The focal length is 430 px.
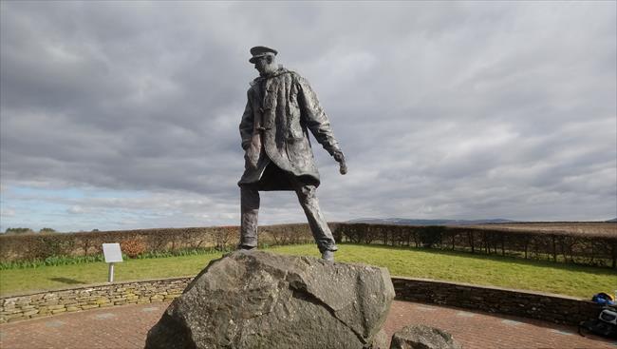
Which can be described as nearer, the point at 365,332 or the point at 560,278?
the point at 365,332

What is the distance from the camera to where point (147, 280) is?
10.5 metres

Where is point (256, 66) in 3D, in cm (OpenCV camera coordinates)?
(-70, -146, 575)

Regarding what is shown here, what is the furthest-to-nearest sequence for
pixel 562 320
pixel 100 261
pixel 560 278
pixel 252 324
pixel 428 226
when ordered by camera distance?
pixel 428 226, pixel 100 261, pixel 560 278, pixel 562 320, pixel 252 324

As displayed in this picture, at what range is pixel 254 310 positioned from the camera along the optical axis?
396 centimetres

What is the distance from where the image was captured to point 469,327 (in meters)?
7.84

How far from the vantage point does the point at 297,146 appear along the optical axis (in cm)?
543

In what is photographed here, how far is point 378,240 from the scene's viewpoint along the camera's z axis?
2366 cm

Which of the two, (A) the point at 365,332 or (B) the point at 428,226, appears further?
(B) the point at 428,226

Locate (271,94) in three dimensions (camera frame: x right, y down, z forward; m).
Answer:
(-0.49, -1.05, 5.59)

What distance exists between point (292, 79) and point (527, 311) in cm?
694

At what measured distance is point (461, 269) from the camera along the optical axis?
13.5 metres

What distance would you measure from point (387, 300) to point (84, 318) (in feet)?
23.4

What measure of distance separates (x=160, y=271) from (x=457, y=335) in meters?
10.1

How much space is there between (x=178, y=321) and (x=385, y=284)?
2024 mm

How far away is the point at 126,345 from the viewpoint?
670 cm

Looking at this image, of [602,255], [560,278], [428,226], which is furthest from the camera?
[428,226]

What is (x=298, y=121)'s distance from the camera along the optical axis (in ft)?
18.3

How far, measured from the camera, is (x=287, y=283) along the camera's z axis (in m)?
4.08

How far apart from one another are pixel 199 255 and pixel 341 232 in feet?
31.1

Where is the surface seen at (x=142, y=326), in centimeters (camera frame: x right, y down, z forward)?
(-309, 283, 794)

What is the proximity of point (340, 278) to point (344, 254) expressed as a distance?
44.9ft

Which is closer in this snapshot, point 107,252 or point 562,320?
point 562,320
